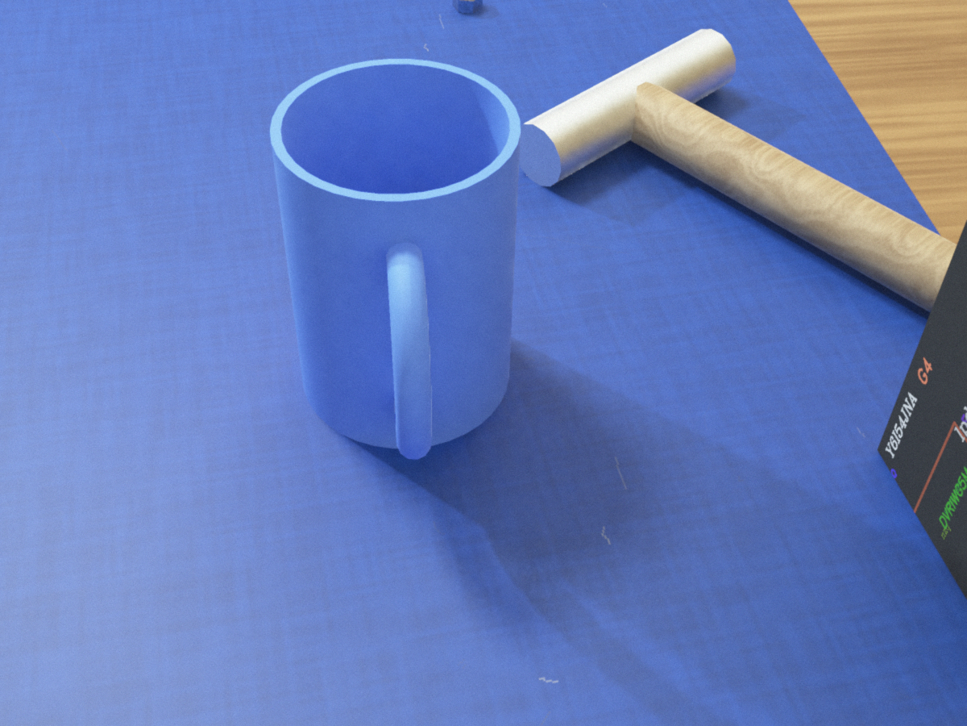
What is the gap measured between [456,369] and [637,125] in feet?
0.57

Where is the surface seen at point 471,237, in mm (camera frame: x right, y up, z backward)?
(-3, 35, -326)

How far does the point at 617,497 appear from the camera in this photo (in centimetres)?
36.5

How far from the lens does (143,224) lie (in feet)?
1.50

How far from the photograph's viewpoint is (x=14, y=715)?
0.31 metres

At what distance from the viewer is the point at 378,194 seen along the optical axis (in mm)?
310

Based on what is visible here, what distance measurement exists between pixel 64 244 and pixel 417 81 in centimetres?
16.9

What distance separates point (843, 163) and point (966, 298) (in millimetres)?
187

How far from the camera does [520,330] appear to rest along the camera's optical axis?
417mm

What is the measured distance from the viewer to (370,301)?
13.13 inches

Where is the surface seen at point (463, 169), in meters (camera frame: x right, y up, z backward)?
(-0.006, 0.061, -0.375)

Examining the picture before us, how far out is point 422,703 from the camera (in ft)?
1.03

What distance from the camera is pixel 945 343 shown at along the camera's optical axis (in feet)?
1.09

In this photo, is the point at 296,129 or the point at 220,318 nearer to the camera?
the point at 296,129

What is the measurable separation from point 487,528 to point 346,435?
58mm

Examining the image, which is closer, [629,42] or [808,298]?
[808,298]

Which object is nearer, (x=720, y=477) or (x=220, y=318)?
(x=720, y=477)
